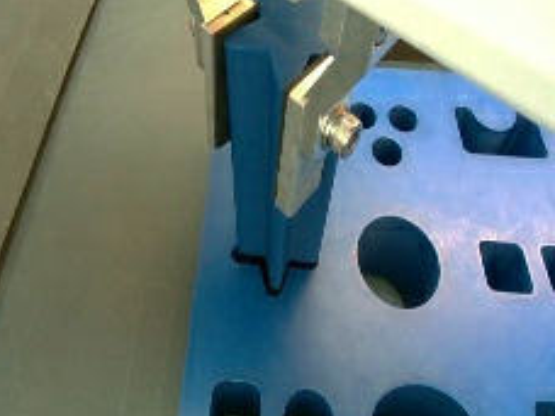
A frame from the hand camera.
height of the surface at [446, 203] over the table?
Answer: 50 mm
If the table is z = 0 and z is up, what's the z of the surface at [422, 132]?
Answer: 50 mm
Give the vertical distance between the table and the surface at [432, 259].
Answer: 44 mm
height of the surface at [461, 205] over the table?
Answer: 50 mm
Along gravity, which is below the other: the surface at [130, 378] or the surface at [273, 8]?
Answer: the surface at [130, 378]
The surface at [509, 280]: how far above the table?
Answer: 36 mm
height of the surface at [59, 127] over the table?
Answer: 0 mm
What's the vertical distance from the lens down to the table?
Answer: 229 mm
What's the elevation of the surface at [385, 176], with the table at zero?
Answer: 50 mm
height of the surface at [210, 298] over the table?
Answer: 49 mm
